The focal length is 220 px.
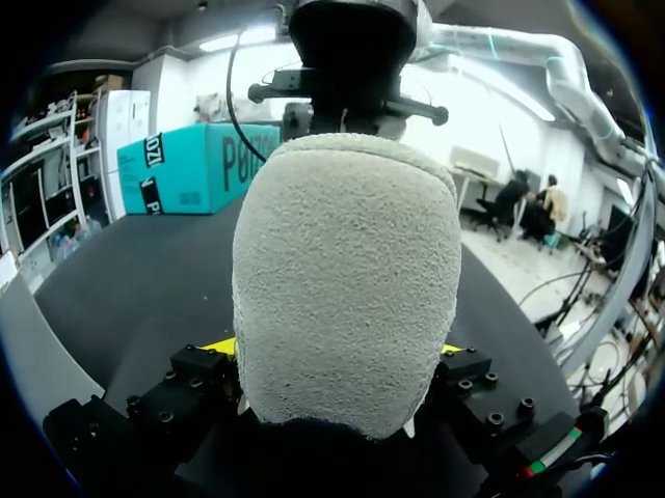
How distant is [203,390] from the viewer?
0.053m

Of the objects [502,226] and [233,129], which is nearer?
[233,129]

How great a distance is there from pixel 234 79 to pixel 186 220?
11.058 feet

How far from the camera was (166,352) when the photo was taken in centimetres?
10.9

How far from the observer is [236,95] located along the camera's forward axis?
2.314 metres

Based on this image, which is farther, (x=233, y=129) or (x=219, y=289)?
(x=233, y=129)

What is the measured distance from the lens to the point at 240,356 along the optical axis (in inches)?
2.48

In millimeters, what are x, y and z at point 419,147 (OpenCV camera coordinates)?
(1232, -1553, 2719)

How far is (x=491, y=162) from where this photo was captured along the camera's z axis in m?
2.760

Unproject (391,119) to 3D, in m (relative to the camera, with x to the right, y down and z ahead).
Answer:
(0.043, -0.102, 0.138)

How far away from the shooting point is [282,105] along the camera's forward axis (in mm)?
2293

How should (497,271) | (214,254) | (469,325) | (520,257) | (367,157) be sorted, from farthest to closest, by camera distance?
(520,257), (497,271), (214,254), (469,325), (367,157)

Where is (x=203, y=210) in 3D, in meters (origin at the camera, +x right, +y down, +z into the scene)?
(-0.225, -0.079, 0.326)

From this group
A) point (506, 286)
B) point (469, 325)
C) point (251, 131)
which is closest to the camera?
point (469, 325)

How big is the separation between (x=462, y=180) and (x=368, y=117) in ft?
11.039

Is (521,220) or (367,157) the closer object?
(367,157)

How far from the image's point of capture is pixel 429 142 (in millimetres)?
2682

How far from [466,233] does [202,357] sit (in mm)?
3085

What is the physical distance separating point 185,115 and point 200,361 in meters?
3.963

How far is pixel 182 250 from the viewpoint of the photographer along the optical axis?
0.226m

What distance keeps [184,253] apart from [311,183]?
0.241m

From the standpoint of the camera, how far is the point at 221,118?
8.139ft

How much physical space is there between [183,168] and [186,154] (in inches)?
1.05
